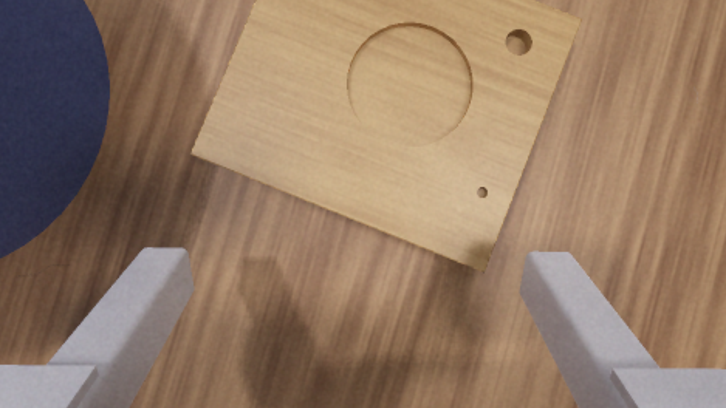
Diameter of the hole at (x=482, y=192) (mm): 4
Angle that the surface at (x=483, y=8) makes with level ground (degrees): 0
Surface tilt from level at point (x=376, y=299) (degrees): 0
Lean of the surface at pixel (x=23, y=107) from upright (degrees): 3
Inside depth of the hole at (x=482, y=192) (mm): 5
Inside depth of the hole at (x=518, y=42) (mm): 7
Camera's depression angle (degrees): 90
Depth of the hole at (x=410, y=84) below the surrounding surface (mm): 4
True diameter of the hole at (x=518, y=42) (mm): 10
